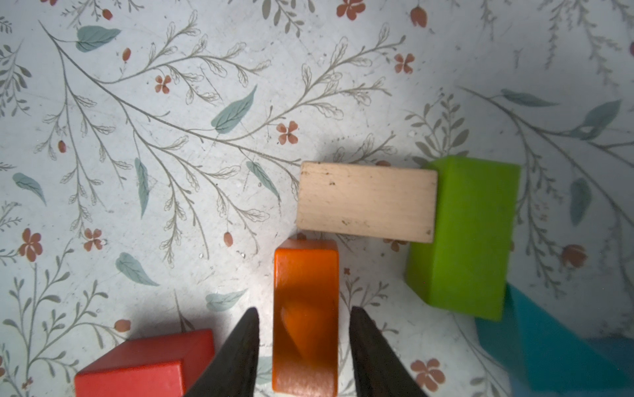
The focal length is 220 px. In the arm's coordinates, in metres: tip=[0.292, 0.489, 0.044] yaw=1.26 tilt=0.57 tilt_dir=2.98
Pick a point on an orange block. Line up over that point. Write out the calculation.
Orange block: pixel (305, 271)
Spot straight below the gripper: (308, 319)
Gap right in the image ≈ -0.001 m
Gap up in the image ≈ 0.020 m
Image right, in the arm's axes = (cos(yaw), sin(yaw)) = (cos(1.26), sin(1.26)) = (0.306, 0.952)
Image up, in the arm's axes = (-sin(yaw), cos(yaw)) = (-0.952, 0.306)
Move = gap right · image right + gap up · image up = -0.001 · (0.306, 0.952) + 0.020 · (-0.952, 0.306) = (-0.019, 0.005) m
New position = tip + move = (0.292, 0.489) + (-0.019, 0.005) = (0.273, 0.494) m
Length of the move = √((-0.019)² + 0.005²) = 0.01965 m
Already lined up (within 0.02 m)? 0.01965 < 0.02, so yes
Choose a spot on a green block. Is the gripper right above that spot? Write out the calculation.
Green block: pixel (462, 237)
Spot straight below the gripper: (308, 319)
Gap right in the image ≈ 0.065 m
Gap up in the image ≈ 0.034 m
Image right, in the arm's axes = (cos(yaw), sin(yaw)) = (cos(1.26), sin(1.26)) = (0.306, 0.952)
Image up, in the arm's axes = (-sin(yaw), cos(yaw)) = (-0.952, 0.306)
Move = gap right · image right + gap up · image up = 0.065 · (0.306, 0.952) + 0.034 · (-0.952, 0.306) = (-0.012, 0.072) m
New position = tip + move = (0.292, 0.489) + (-0.012, 0.072) = (0.280, 0.561) m
Length of the move = √((-0.012)² + 0.072²) = 0.073 m
Lined up (within 0.02 m)? 0.073 ≥ 0.02, so no
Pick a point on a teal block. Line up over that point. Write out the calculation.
Teal block: pixel (549, 343)
Spot straight below the gripper: (308, 319)
Gap right in the image ≈ 0.096 m
Gap up in the image ≈ -0.004 m
Image right, in the arm's axes = (cos(yaw), sin(yaw)) = (cos(1.26), sin(1.26)) = (0.306, 0.952)
Image up, in the arm's axes = (-sin(yaw), cos(yaw)) = (-0.952, 0.306)
Move = gap right · image right + gap up · image up = 0.096 · (0.306, 0.952) + (-0.004) · (-0.952, 0.306) = (0.033, 0.090) m
New position = tip + move = (0.292, 0.489) + (0.033, 0.090) = (0.325, 0.579) m
Length of the move = √(0.033² + 0.090²) = 0.096 m
Already lined up (within 0.02 m)? 0.096 ≥ 0.02, so no
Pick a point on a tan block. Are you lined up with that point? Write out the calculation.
Tan block: pixel (366, 200)
Spot straight below the gripper: (308, 319)
Gap right in the image ≈ 0.026 m
Gap up in the image ≈ 0.048 m
Image right, in the arm's axes = (cos(yaw), sin(yaw)) = (cos(1.26), sin(1.26)) = (0.306, 0.952)
Image up, in the arm's axes = (-sin(yaw), cos(yaw)) = (-0.952, 0.306)
Move = gap right · image right + gap up · image up = 0.026 · (0.306, 0.952) + 0.048 · (-0.952, 0.306) = (-0.038, 0.039) m
New position = tip + move = (0.292, 0.489) + (-0.038, 0.039) = (0.254, 0.528) m
Length of the move = √((-0.038)² + 0.039²) = 0.054 m
Lined up (within 0.02 m)? 0.054 ≥ 0.02, so no
